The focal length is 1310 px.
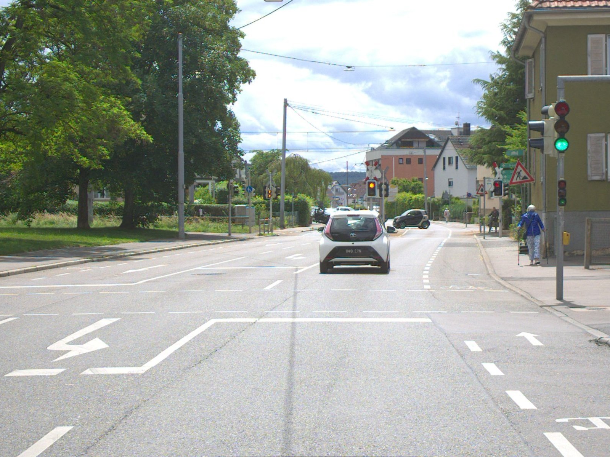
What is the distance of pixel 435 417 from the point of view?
32.4ft

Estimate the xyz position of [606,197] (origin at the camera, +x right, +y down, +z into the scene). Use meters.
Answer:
(8.37, -0.85, 36.21)

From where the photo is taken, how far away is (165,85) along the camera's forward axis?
64.3 meters

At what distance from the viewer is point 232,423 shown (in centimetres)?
957

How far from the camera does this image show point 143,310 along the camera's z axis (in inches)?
813

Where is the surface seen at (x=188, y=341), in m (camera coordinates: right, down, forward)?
(-1.40, 1.36, 15.83)

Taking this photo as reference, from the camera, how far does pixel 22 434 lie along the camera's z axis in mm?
9232

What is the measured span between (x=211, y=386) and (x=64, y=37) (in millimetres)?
42220

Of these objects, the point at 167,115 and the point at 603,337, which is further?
the point at 167,115

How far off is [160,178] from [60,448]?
5882cm

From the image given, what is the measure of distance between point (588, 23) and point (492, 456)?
29.1 m

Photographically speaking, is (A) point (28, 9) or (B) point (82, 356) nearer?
(B) point (82, 356)

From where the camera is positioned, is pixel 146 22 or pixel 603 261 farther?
pixel 146 22

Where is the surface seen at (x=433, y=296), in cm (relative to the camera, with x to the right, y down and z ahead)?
(234, 124, 2382)

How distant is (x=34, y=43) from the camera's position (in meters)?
46.5

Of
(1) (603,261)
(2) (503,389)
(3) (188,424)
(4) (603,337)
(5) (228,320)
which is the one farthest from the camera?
(1) (603,261)

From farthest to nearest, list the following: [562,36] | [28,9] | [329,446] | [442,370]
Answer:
[28,9] > [562,36] > [442,370] > [329,446]

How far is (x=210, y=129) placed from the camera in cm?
6698

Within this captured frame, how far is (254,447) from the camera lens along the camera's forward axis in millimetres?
8563

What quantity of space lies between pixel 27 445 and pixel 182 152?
6185cm

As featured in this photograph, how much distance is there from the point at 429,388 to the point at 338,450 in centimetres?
317

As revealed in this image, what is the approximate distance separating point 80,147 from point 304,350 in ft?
137

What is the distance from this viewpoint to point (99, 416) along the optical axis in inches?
397
